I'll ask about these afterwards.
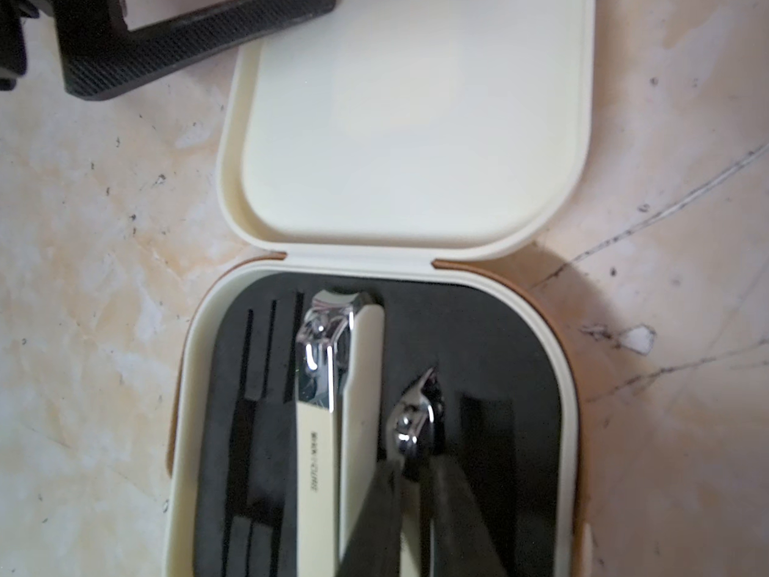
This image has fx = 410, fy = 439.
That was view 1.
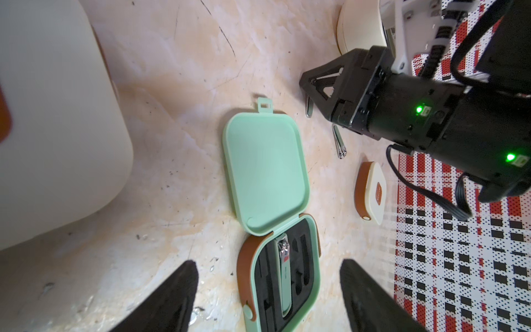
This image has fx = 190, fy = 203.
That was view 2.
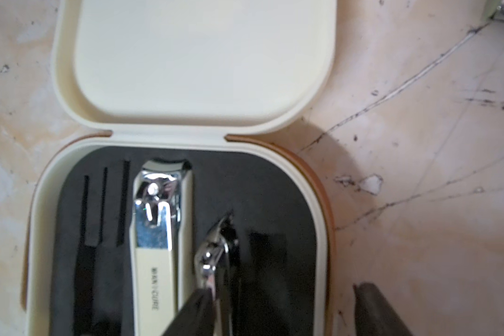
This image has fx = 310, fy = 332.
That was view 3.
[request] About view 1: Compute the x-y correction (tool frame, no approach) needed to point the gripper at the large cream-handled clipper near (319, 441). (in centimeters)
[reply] 2.2 to the left, then 0.7 up
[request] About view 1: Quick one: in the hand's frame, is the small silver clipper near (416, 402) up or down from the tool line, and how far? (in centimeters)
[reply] 1.6 up
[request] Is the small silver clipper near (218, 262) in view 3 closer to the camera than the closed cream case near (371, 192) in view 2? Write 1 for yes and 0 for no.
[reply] 1
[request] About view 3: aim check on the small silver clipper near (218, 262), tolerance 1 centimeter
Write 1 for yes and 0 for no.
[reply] 0
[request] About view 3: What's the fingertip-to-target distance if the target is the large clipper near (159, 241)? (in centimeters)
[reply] 4.3
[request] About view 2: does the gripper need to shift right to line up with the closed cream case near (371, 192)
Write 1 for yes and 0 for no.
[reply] 1
